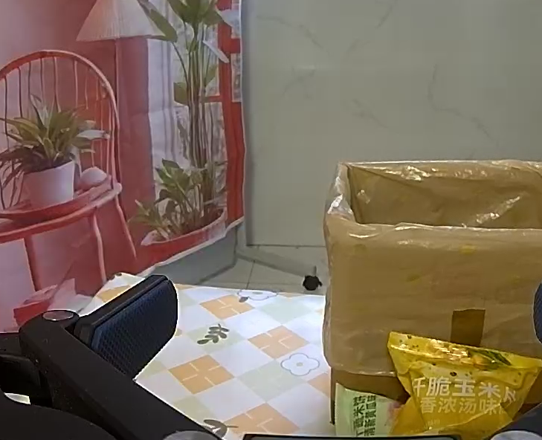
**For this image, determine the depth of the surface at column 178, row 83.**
The depth is 132.7 centimeters.

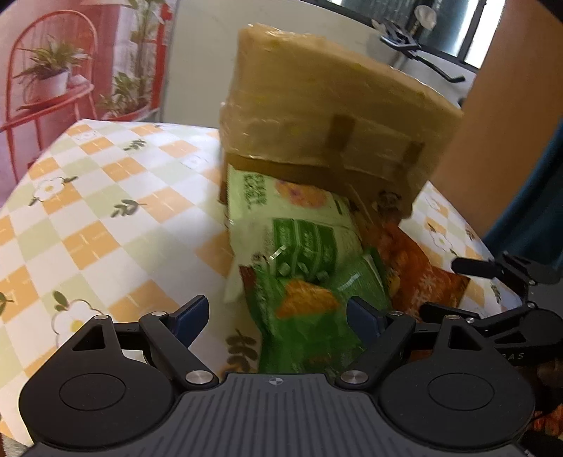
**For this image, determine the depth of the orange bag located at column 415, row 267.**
The depth is 20.5 centimeters.

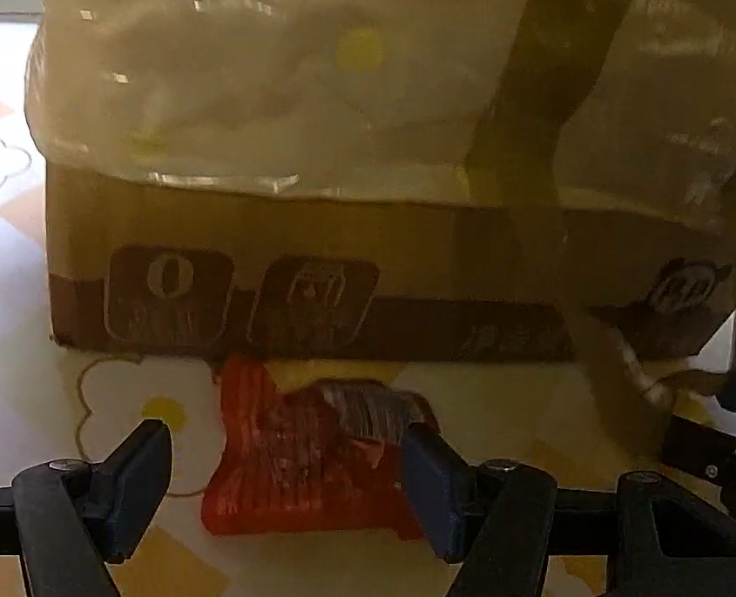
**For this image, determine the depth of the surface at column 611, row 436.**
The depth is 22.6 centimeters.

